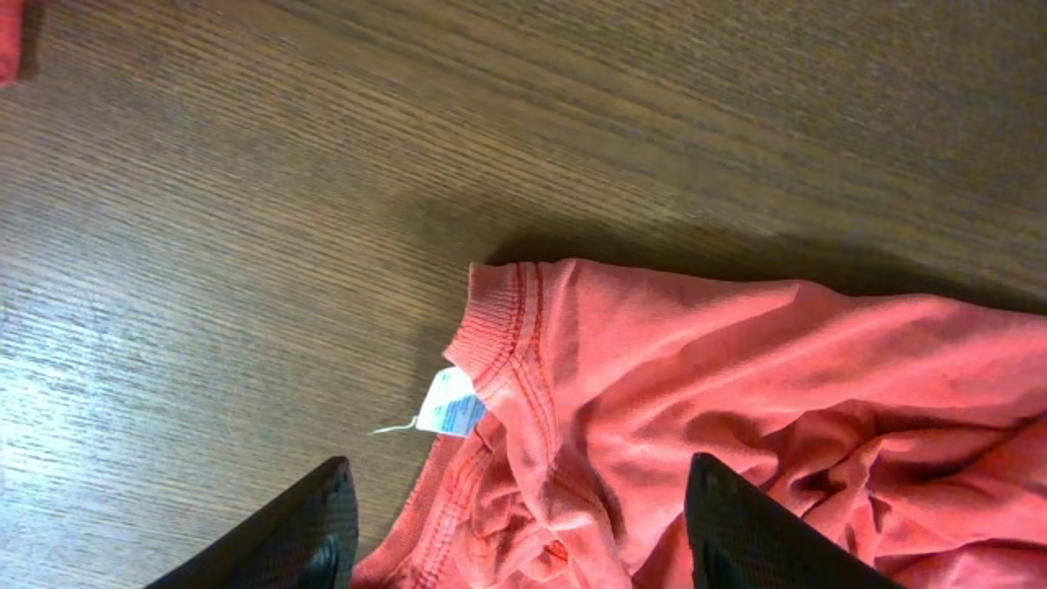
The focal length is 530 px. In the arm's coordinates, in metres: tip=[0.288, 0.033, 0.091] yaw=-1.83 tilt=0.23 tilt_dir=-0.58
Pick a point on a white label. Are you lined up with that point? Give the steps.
White label: at (452, 408)
Spot straight below the gripper: (504, 346)
Gap right in the image ≈ -0.018 m
Gap up in the image ≈ -0.032 m
Image right, in the arm's axes = (cos(yaw), sin(yaw)) = (cos(-1.83), sin(-1.83)) = (-0.256, -0.967)
Image up, in the arm's axes = (-sin(yaw), cos(yaw)) = (0.967, -0.256)
Move = gap right × image right + gap up × image up = -0.018 × (-0.256, -0.967) + (-0.032) × (0.967, -0.256) = (-0.026, 0.026) m
Target = tip + move = (0.288, 0.033) + (-0.026, 0.026) = (0.262, 0.059) m
Distance to move = √((-0.026)² + 0.026²) = 0.037 m
Lined up (within 0.02 m)? 0.037 ≥ 0.02, so no
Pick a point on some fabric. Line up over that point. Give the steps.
Fabric: at (862, 400)
Spot straight below the gripper: (504, 346)
Gap right in the image ≈ 0.135 m
Gap up in the image ≈ -0.027 m
Image right, in the arm's axes = (cos(yaw), sin(yaw)) = (cos(-1.83), sin(-1.83)) = (-0.256, -0.967)
Image up, in the arm's axes = (-sin(yaw), cos(yaw)) = (0.967, -0.256)
Move = gap right × image right + gap up × image up = 0.135 × (-0.256, -0.967) + (-0.027) × (0.967, -0.256) = (-0.061, -0.124) m
Target = tip + move = (0.288, 0.033) + (-0.061, -0.124) = (0.227, -0.091) m
Distance to move = √((-0.061)² + (-0.124)²) = 0.138 m
Lined up already (within 0.02 m)? 0.138 ≥ 0.02, so no
